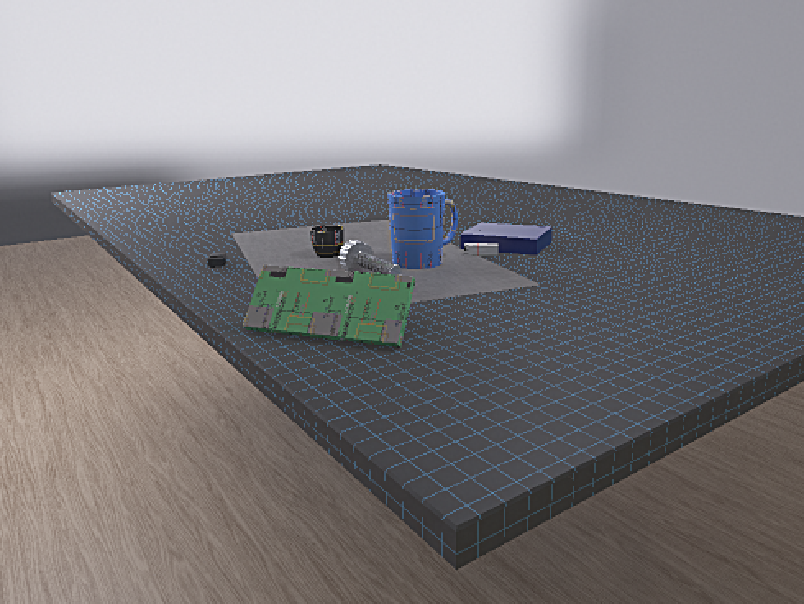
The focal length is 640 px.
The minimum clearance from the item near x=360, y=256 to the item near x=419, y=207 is 4.1 centimetres.
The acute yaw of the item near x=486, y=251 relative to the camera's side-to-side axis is 7 deg.
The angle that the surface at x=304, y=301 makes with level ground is 49 deg.
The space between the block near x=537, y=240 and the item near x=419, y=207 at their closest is 4.5 centimetres.
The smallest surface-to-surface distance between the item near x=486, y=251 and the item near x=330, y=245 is 19.3 centimetres.
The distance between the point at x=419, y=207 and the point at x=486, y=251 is 15.6 centimetres.
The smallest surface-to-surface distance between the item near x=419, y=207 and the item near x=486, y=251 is 2.2 centimetres.
